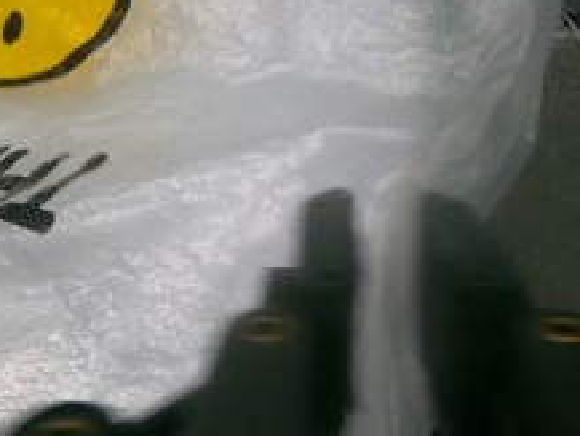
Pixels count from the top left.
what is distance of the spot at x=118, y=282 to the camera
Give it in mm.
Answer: 138
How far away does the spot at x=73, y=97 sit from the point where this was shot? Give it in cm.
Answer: 18.8
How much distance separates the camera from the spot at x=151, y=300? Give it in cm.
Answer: 13.1
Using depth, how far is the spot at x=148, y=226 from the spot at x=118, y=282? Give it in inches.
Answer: 0.7
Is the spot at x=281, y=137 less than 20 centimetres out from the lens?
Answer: yes
